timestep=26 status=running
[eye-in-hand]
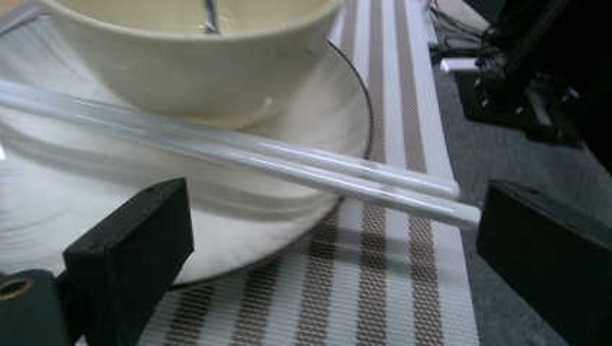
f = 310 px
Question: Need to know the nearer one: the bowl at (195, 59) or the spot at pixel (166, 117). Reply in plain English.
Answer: Weighing the bowl at (195, 59) against the spot at pixel (166, 117) for camera distance, the nearer is the bowl at (195, 59).

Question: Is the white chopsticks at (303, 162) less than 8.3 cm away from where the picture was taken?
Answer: No

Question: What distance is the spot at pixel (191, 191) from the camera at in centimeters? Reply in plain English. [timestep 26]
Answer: In camera coordinates, the spot at pixel (191, 191) has a depth of 13.9 cm.

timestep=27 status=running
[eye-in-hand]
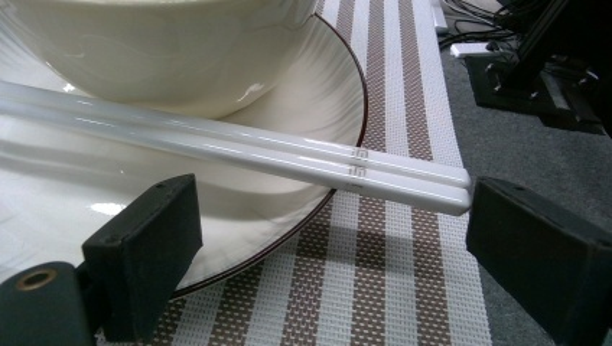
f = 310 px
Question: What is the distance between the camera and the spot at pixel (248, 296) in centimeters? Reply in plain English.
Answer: Measured from the camera, the spot at pixel (248, 296) is 10.8 cm away.

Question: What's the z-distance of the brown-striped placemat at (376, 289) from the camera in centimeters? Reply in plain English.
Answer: From the viewpoint of this photo, the brown-striped placemat at (376, 289) is 11.3 cm away.

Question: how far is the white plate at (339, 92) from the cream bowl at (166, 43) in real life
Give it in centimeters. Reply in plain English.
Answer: The straight-line distance between the cream bowl at (166, 43) and the white plate at (339, 92) is 7.8 cm.

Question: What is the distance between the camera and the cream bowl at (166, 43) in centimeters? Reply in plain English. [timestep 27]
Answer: The camera is separated from the cream bowl at (166, 43) by 8.5 cm.

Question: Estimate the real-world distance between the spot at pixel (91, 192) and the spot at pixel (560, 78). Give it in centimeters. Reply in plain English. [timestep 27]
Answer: From the spot at pixel (91, 192) to the spot at pixel (560, 78) it is 160.6 cm.

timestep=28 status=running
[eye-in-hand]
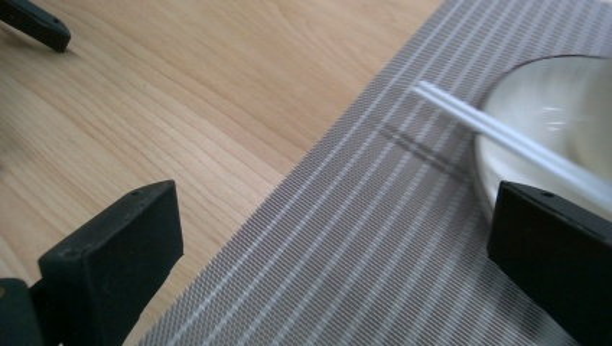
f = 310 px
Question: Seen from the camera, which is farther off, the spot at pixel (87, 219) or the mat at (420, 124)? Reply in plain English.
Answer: Comparing the spot at pixel (87, 219) with the mat at (420, 124), the object at greater depth is the mat at (420, 124).

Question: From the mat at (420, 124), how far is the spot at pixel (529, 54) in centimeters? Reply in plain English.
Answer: A string stretched from the mat at (420, 124) to the spot at pixel (529, 54) would measure 12.7 cm.

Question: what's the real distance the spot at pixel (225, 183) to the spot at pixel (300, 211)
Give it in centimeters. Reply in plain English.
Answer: Between the spot at pixel (225, 183) and the spot at pixel (300, 211), the distance is 4.7 cm.

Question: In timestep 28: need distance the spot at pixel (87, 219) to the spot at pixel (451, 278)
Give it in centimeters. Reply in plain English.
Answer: Straight-line distance, the spot at pixel (87, 219) to the spot at pixel (451, 278): 19.8 cm.

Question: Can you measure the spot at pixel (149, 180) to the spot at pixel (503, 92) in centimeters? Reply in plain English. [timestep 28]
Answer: The distance of the spot at pixel (149, 180) from the spot at pixel (503, 92) is about 22.1 cm.

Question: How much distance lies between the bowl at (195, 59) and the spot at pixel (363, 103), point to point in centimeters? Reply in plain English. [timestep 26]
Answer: In the real scene, the bowl at (195, 59) and the spot at pixel (363, 103) are separated by 8.3 cm, point to point.

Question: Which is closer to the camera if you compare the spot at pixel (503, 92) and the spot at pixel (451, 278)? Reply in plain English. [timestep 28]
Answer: Of the spot at pixel (503, 92) and the spot at pixel (451, 278), nearest the camera position is the spot at pixel (451, 278).

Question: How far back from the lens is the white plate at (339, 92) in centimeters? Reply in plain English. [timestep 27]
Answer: The estimated depth of the white plate at (339, 92) from the camera is 14.1 cm.

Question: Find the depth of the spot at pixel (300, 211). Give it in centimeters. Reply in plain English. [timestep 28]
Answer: The spot at pixel (300, 211) lies at roughly 17.8 cm from the camera.

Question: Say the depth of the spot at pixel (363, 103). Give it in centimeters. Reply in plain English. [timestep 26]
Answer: Seen from the camera, the spot at pixel (363, 103) lies at a depth of 15.2 cm.

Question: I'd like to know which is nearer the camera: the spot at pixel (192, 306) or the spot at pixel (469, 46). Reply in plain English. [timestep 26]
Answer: Measured from the camera, the closer of the spot at pixel (192, 306) and the spot at pixel (469, 46) is the spot at pixel (192, 306).

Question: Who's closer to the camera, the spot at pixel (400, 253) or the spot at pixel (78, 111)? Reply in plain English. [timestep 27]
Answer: Comparing how far the spot at pixel (400, 253) and the spot at pixel (78, 111) are from the camera, the nearer is the spot at pixel (78, 111).

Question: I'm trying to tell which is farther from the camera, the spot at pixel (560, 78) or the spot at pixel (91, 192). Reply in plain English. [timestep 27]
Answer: Given the spot at pixel (560, 78) and the spot at pixel (91, 192), the farther one from the lens is the spot at pixel (560, 78).

